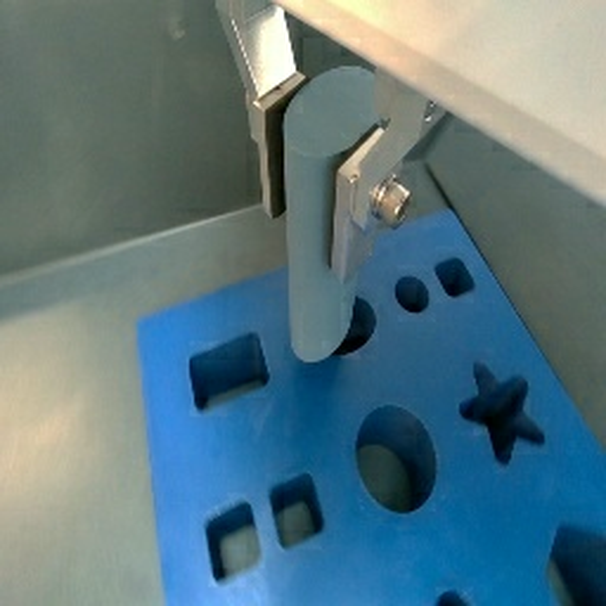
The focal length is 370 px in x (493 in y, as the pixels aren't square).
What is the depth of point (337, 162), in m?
0.116
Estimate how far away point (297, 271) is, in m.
0.152
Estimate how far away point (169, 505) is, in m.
0.180
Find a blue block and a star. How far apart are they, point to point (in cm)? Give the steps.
Blue block: pixel (242, 432), depth ≈ 19.7 cm
Star: pixel (500, 408), depth ≈ 22.8 cm
Gap across the image ≈ 15.6 cm
Depth gap = 22.8 − 19.7 = 3.1 cm
Total distance = √(gap across the image² + depth gap²) = √(15.6² + 3.1²) = 15.9 cm
